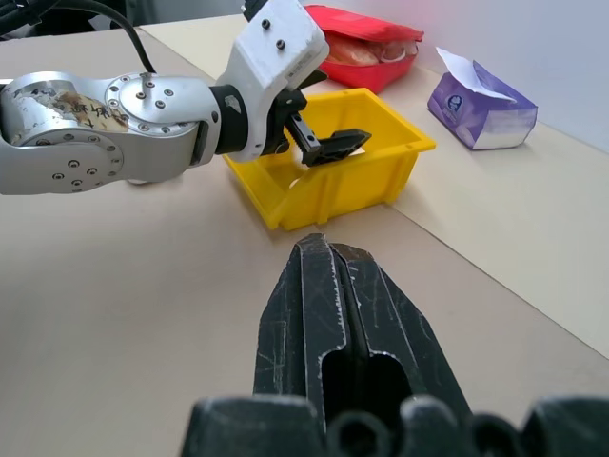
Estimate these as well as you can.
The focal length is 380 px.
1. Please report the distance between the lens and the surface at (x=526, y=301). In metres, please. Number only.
0.337
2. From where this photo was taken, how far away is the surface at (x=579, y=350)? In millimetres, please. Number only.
307
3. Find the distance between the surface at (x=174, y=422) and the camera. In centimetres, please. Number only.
22.1
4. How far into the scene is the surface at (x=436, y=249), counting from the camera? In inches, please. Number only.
14.5
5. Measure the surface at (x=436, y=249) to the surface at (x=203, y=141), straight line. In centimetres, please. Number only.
24.3
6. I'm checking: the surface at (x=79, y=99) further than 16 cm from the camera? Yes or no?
yes
